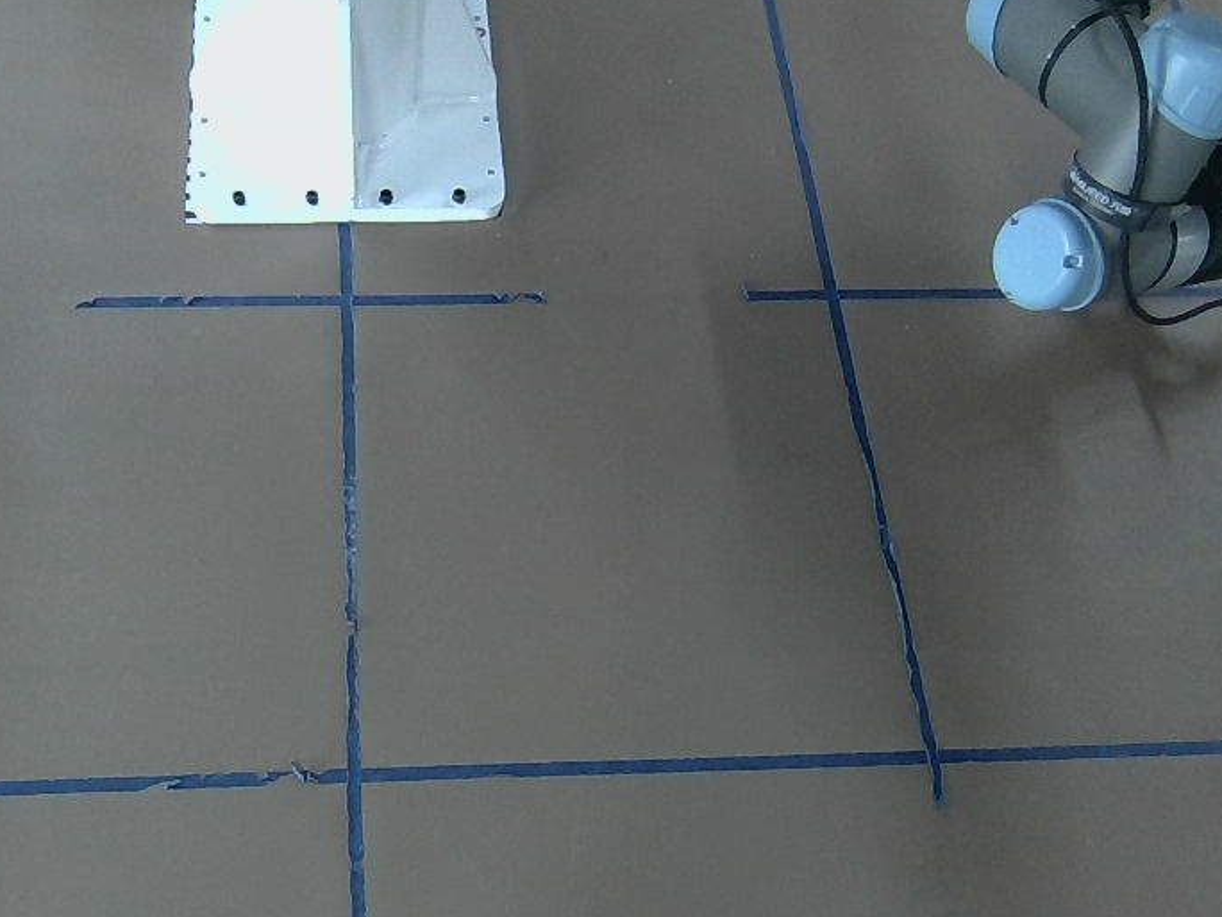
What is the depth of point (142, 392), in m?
0.958
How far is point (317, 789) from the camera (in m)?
0.837
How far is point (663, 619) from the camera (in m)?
0.892
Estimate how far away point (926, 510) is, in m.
0.940
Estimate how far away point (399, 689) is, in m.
0.861
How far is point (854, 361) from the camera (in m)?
1.001
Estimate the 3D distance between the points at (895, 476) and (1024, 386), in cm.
14.5
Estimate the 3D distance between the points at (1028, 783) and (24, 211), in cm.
88.5
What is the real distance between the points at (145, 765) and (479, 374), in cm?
39.7
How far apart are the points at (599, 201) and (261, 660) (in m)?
0.503
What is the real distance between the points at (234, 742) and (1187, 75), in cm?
73.6
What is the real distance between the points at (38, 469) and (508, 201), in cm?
44.6
